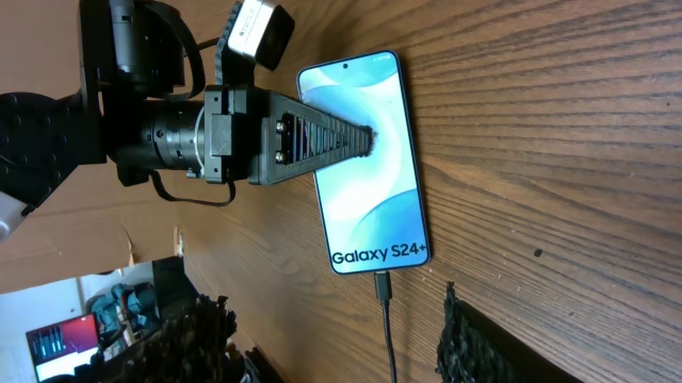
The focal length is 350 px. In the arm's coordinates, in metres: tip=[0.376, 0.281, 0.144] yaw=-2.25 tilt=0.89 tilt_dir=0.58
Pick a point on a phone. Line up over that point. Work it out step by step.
Phone: at (352, 86)
Spot straight below the gripper: (547, 219)
Error right in the picture ≈ -0.126 m
Error up in the picture ≈ 0.078 m
Picture right, in the arm's axes = (cos(yaw), sin(yaw)) = (cos(-2.25), sin(-2.25)) = (-0.628, -0.778)
Picture up, in the arm's axes = (-sin(yaw), cos(yaw)) = (0.778, -0.628)
Move = error right · picture right + error up · picture up = -0.126 · (-0.628, -0.778) + 0.078 · (0.778, -0.628) = (0.140, 0.049) m
New position = tip + move = (0.376, 0.281) + (0.140, 0.049) = (0.516, 0.330) m
Length of the move = √(0.140² + 0.049²) = 0.148 m
Lined up before the move (within 0.02 m)? 0.148 ≥ 0.02, so no
